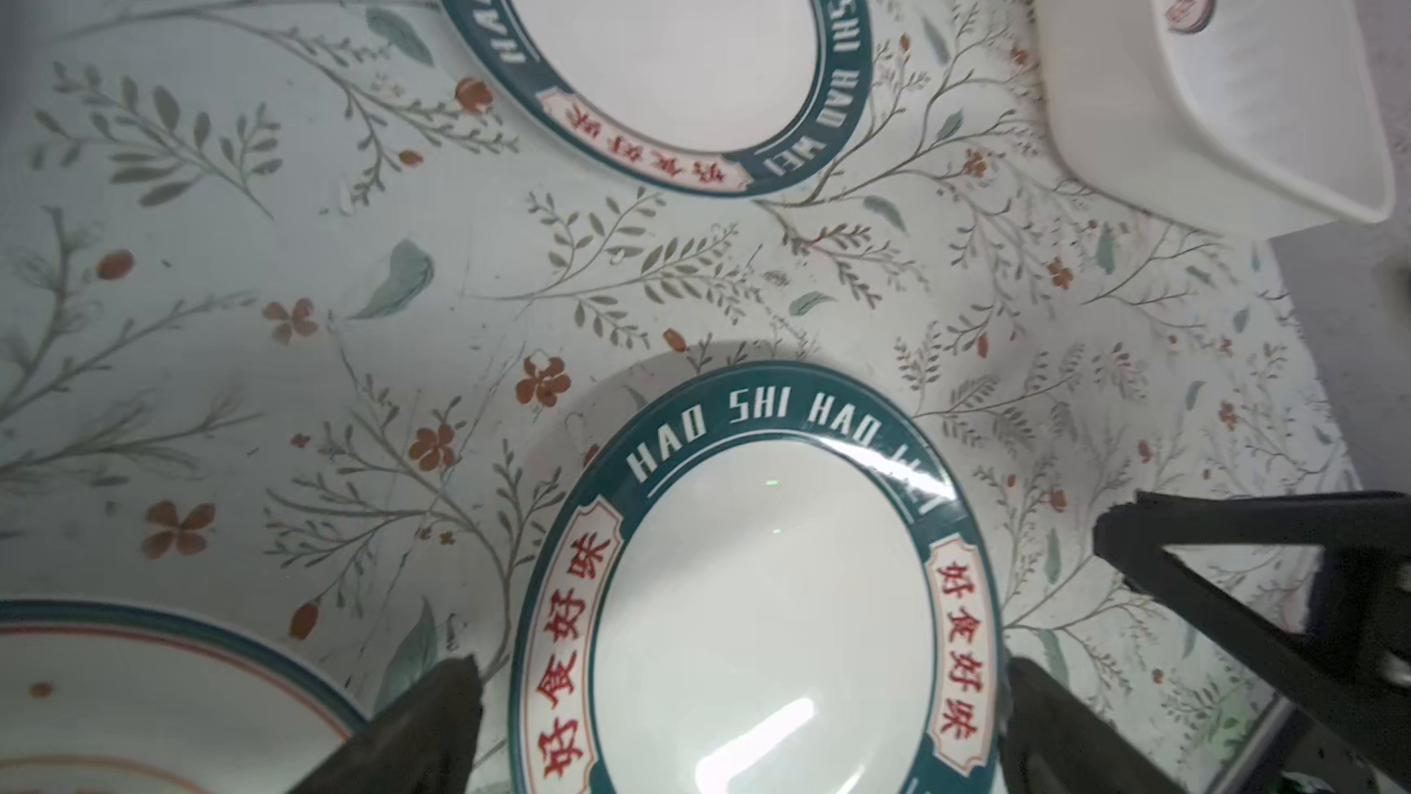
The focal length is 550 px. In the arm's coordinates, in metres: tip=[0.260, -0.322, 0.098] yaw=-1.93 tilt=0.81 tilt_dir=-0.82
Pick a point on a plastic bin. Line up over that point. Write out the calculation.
Plastic bin: at (1184, 102)
Where the gripper would land: (626, 608)
Offset right in the picture ≈ 0.231 m
Offset up in the picture ≈ 0.199 m
Picture right, in the arm's axes = (cos(yaw), sin(yaw)) = (cos(-1.93), sin(-1.93)) = (-0.352, -0.936)
Picture up, in the arm's axes = (-sin(yaw), cos(yaw)) = (0.936, -0.352)
Move = offset right * picture right + offset up * picture up = 0.231 * (-0.352, -0.936) + 0.199 * (0.936, -0.352) = (0.105, -0.286) m
Goal = tip + move = (0.260, -0.322) + (0.105, -0.286) = (0.365, -0.608) m
Distance to move = sqrt(0.105^2 + (-0.286)^2) = 0.305 m
Lined up before moving (within 0.02 m)? 0.305 >= 0.02, so no
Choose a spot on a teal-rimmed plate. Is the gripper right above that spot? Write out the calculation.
Teal-rimmed plate: at (762, 594)
Where the gripper would land: (626, 608)
Offset right in the picture ≈ 0.049 m
Offset up in the picture ≈ 0.001 m
Picture right, in the arm's axes = (cos(yaw), sin(yaw)) = (cos(-1.93), sin(-1.93)) = (-0.352, -0.936)
Picture up, in the arm's axes = (-sin(yaw), cos(yaw)) = (0.936, -0.352)
Move = offset right * picture right + offset up * picture up = 0.049 * (-0.352, -0.936) + 0.001 * (0.936, -0.352) = (-0.016, -0.046) m
Goal = tip + move = (0.260, -0.322) + (-0.016, -0.046) = (0.244, -0.368) m
Distance to move = sqrt((-0.016)^2 + (-0.046)^2) = 0.049 m
Lined up (within 0.02 m)? 0.049 >= 0.02, so no
